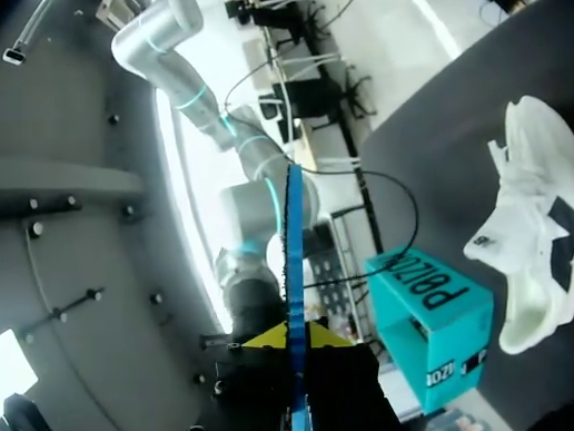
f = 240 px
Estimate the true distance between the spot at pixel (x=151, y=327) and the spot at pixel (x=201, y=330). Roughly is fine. 0.8 meters
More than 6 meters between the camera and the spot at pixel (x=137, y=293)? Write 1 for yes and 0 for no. 0
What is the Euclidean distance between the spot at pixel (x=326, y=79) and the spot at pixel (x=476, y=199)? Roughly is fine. 2.2 meters
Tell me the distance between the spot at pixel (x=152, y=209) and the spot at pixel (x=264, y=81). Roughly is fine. 2.4 meters
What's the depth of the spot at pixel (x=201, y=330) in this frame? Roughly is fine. 3.1 meters
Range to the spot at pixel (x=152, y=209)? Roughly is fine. 3.0 meters
